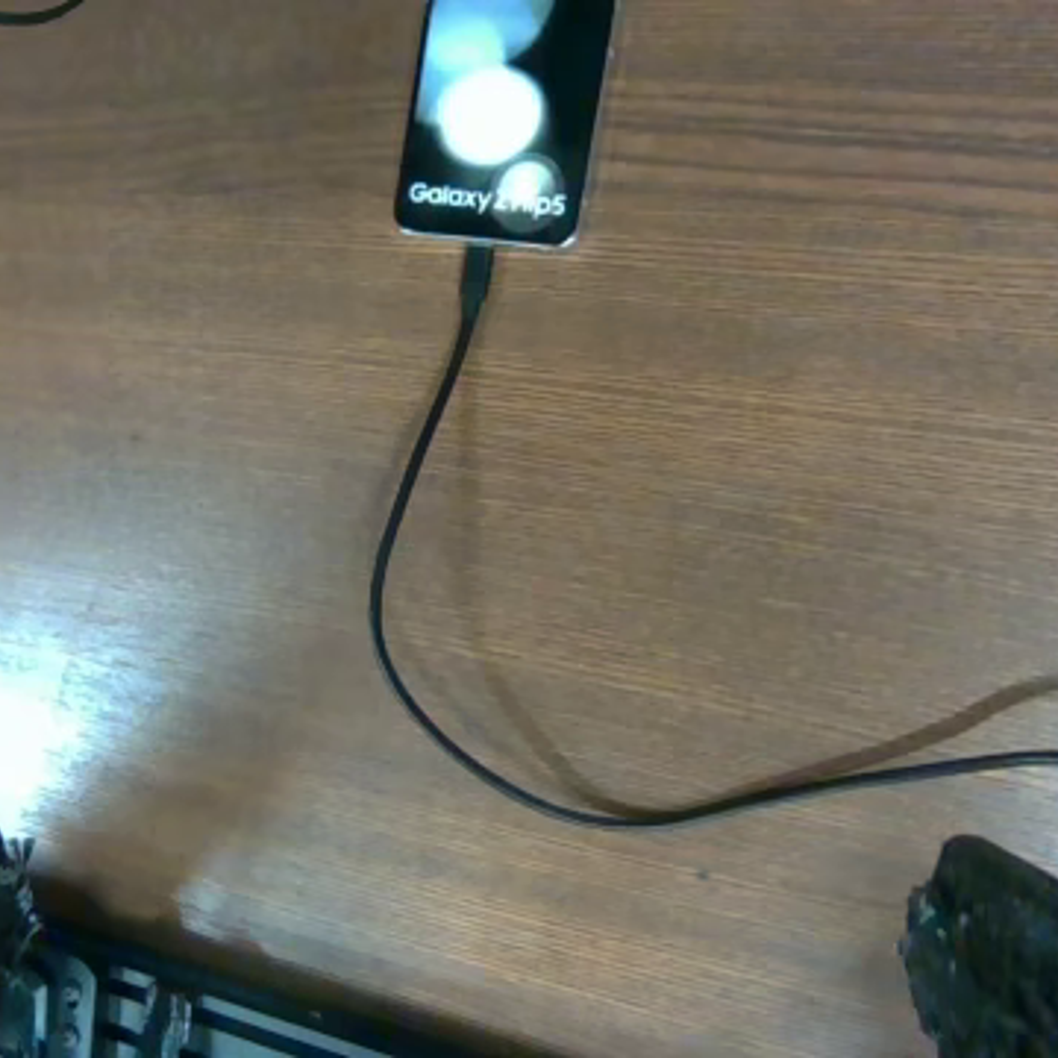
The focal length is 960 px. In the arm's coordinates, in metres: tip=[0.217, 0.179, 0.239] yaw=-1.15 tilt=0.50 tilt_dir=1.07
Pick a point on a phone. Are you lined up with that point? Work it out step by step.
Phone: at (515, 54)
Spot straight below the gripper: (708, 605)
Error right in the picture ≈ -0.068 m
Error up in the picture ≈ 0.194 m
Picture right, in the arm's axes = (cos(yaw), sin(yaw)) = (cos(-1.15), sin(-1.15)) = (0.408, -0.913)
Picture up, in the arm's axes = (-sin(yaw), cos(yaw)) = (0.913, 0.408)
Move = error right × picture right + error up × picture up = -0.068 × (0.408, -0.913) + 0.194 × (0.913, 0.408) = (0.149, 0.141) m
New position = tip + move = (0.217, 0.179) + (0.149, 0.141) = (0.366, 0.320) m
Distance to move = √(0.149² + 0.141²) = 0.205 m
Lined up (within 0.02 m)? 0.205 ≥ 0.02, so no
